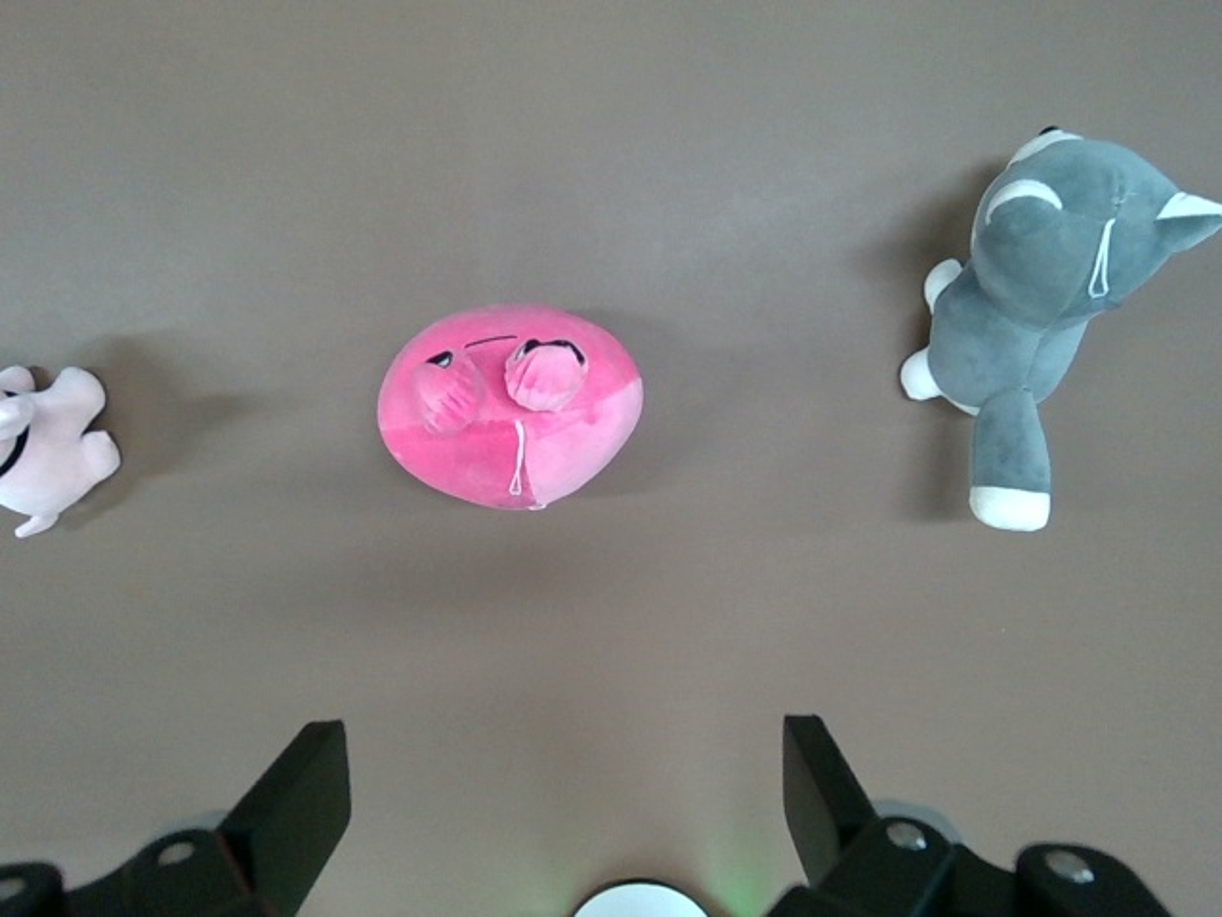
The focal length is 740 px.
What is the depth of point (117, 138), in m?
0.58
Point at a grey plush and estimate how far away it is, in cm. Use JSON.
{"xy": [1035, 295], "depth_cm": 47.3}
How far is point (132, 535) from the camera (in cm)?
64.8
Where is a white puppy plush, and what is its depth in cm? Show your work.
Location: (48, 449)
Edge pixels: (60, 373), (60, 514)
Apparent size = 514 - 373 = 141 px
True size ≈ 11.4 cm
Distance = focal length · true size / apparent size = 740 · 11.4 / 141 = 59.8 cm
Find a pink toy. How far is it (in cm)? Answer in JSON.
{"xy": [510, 405], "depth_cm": 46.3}
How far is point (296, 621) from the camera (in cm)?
66.1
